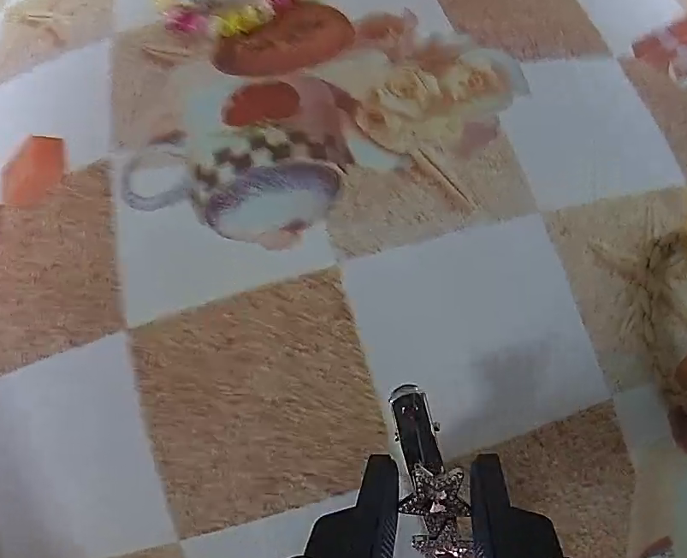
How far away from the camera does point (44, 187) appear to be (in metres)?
0.166

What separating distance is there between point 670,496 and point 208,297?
0.496ft

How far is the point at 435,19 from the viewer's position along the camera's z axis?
7.43 inches

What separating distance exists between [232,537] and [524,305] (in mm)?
107

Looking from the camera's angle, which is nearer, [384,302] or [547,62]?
[384,302]

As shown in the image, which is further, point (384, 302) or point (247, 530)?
point (384, 302)

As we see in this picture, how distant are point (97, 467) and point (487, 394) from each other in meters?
0.115

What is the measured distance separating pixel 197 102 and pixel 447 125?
3.43 inches

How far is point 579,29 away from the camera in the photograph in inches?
7.48

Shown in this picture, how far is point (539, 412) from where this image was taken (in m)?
0.138

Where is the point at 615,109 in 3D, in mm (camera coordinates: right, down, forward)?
(100, -68, 175)

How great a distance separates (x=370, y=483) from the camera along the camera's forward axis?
4.03 inches

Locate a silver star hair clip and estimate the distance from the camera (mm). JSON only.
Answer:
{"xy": [434, 502], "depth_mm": 116}

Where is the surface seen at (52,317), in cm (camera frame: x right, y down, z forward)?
(-9.3, 1.0, 15.0)

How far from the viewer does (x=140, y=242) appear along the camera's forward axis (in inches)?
6.19

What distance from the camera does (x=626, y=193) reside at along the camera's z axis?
0.531 feet

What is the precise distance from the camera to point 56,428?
0.455 feet

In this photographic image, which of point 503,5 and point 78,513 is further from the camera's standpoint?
point 503,5

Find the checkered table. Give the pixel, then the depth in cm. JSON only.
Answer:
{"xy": [257, 366], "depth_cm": 14.4}
